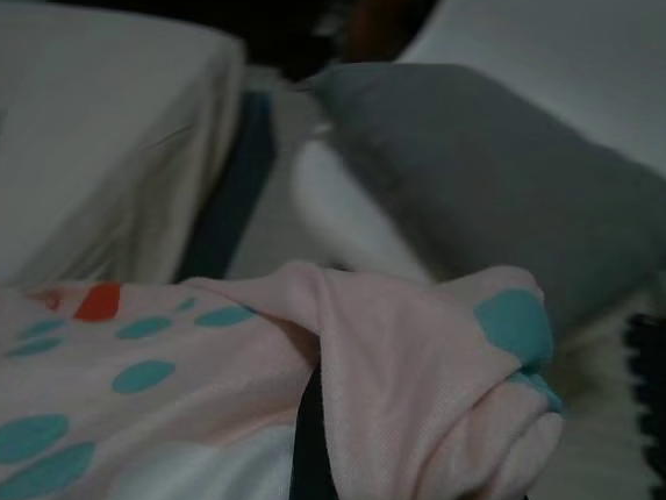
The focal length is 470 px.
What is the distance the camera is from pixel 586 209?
0.470 m

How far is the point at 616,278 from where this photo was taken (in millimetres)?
424

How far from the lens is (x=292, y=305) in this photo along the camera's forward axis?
11.0 cm

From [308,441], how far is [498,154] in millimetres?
510

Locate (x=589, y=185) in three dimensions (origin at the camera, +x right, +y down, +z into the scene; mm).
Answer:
(271, -68, 491)

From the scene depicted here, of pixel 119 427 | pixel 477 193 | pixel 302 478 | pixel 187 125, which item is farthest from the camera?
pixel 187 125

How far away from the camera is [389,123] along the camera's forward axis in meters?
0.568

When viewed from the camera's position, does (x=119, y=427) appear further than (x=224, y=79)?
No

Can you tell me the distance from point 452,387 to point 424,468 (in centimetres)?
1.3

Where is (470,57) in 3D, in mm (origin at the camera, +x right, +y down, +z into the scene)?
(210, -295, 712)

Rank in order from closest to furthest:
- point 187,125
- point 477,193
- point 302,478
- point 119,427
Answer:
point 302,478, point 119,427, point 477,193, point 187,125

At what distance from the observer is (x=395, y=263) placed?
1.869 feet

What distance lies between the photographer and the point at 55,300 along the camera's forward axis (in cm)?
19.4

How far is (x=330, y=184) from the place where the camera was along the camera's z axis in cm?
66.5

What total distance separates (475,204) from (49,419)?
439mm

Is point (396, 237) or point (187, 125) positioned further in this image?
point (187, 125)

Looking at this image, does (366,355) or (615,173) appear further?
(615,173)

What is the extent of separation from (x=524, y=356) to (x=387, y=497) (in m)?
0.034

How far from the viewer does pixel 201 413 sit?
103 millimetres

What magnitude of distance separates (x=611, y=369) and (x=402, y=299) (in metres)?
0.980

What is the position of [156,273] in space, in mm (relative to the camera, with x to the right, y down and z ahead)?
(-286, 38, 769)

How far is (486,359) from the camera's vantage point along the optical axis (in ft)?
0.260

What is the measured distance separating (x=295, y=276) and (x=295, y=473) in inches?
2.22
